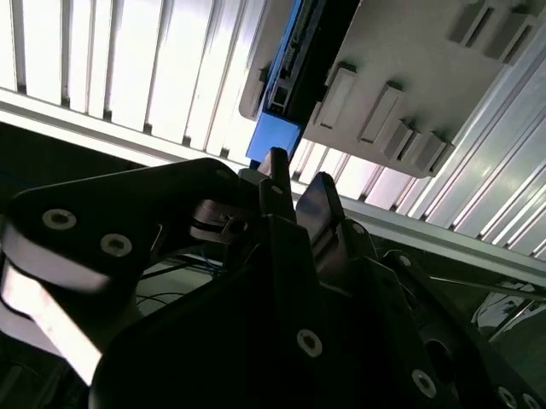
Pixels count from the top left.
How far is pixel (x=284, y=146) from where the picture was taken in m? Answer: 0.173 m.
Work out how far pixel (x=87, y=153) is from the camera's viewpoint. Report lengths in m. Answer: 1.271 m.
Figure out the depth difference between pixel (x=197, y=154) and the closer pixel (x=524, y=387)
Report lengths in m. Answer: 0.265 m.
